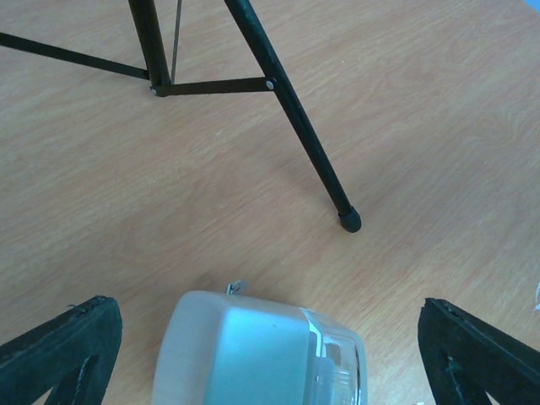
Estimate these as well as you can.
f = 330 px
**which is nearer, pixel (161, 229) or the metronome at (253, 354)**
metronome at (253, 354)

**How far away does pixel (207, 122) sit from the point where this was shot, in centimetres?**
34.6

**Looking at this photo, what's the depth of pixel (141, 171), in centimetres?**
31.5

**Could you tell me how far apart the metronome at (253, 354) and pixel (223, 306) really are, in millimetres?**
17

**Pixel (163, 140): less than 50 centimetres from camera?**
Yes

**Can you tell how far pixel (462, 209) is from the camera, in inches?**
13.4

